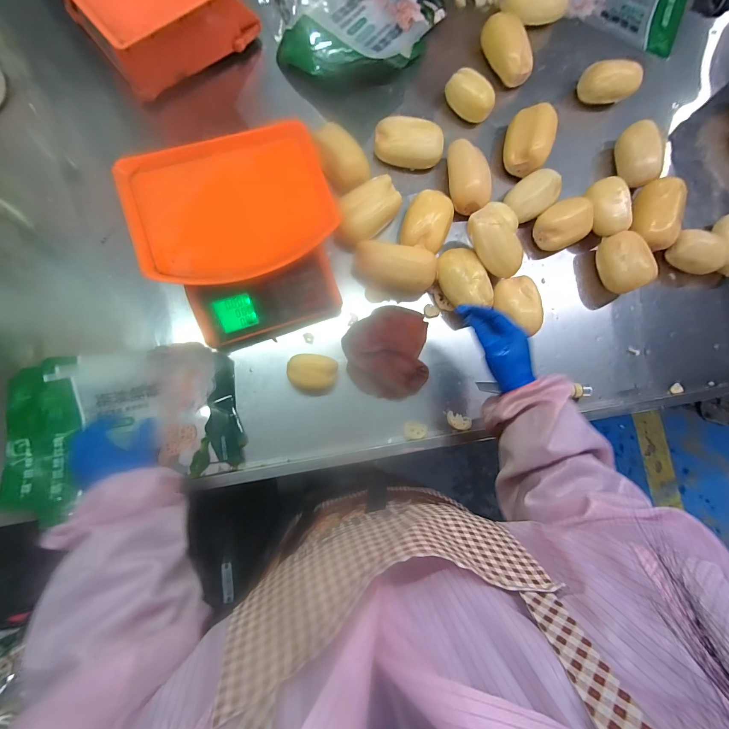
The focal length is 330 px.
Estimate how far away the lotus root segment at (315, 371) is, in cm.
55.6
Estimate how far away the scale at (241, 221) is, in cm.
53.4
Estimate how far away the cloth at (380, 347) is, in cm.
58.1
